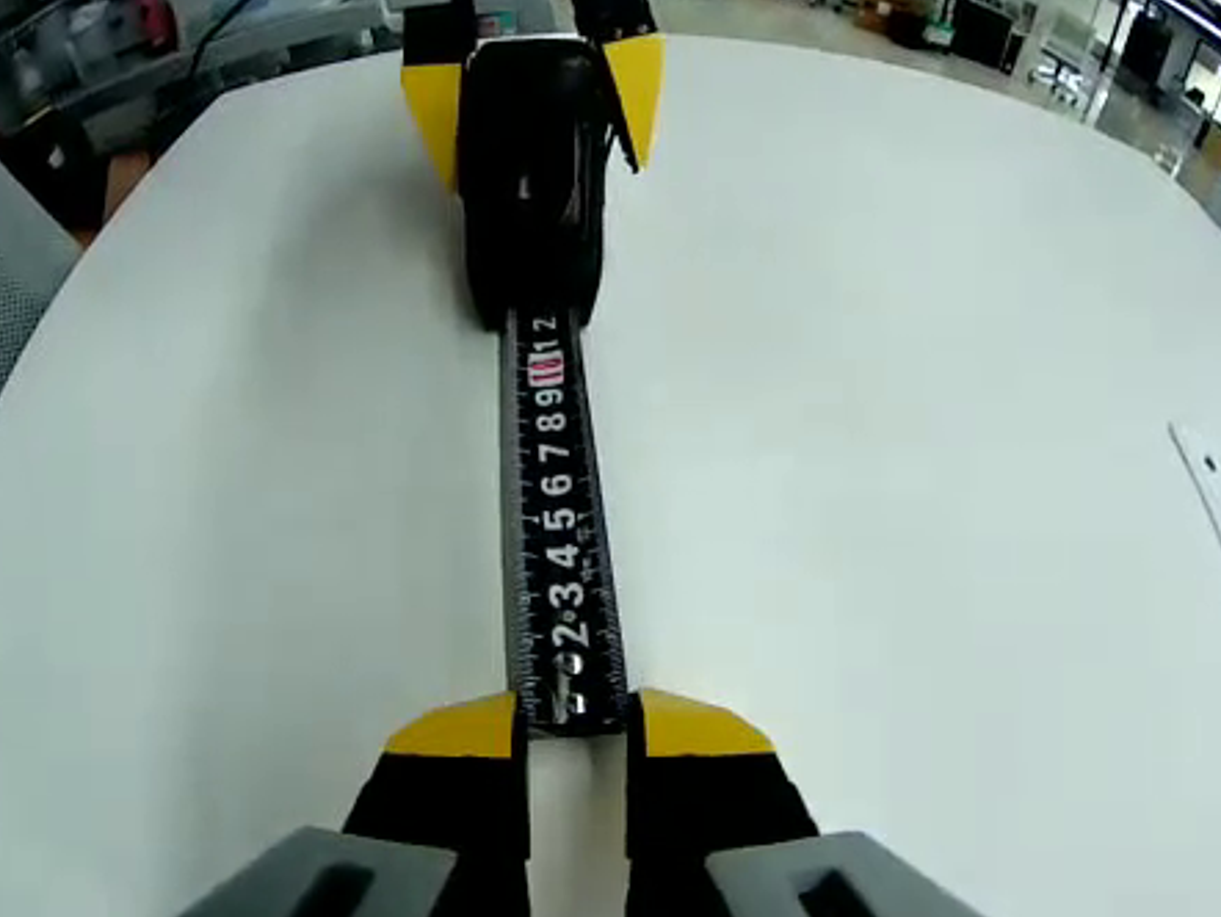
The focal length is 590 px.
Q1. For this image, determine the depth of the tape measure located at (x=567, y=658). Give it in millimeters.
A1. I'd say 120 mm.

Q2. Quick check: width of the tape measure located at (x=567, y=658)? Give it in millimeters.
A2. 24 mm wide.

